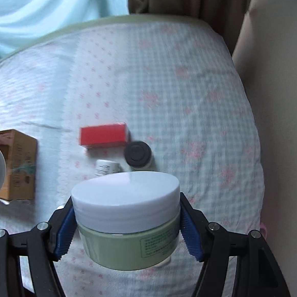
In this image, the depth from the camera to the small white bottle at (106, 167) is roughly 288 mm.
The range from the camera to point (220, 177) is 313 mm.
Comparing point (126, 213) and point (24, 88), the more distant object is point (24, 88).
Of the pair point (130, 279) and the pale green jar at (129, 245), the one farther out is point (130, 279).
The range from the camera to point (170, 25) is 423 mm.
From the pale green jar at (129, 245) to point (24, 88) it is 591 mm.
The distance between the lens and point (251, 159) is 321 mm.
